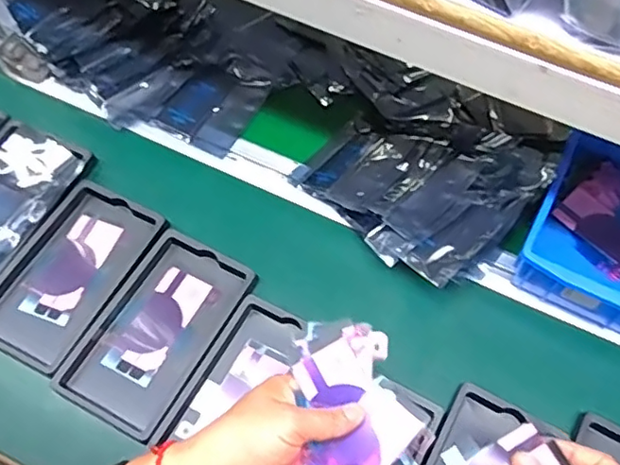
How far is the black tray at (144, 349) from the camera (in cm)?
48.2
